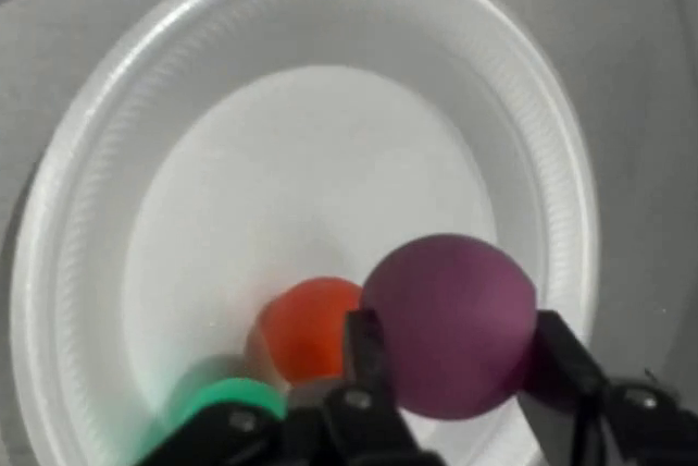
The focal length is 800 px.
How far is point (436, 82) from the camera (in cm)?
28.0
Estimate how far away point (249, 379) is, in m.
0.270
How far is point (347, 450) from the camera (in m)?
0.110
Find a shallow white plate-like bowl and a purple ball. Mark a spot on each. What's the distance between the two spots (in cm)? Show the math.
Shallow white plate-like bowl: pixel (319, 118), depth ≈ 26.7 cm
Purple ball: pixel (449, 297), depth ≈ 16.3 cm
Offset across the image ≈ 6.0 cm
Depth offset = 26.7 − 16.3 = 10.4 cm
Distance = √(offset across the image² + depth offset²) = √(6.0² + 10.4²) = 12.0 cm
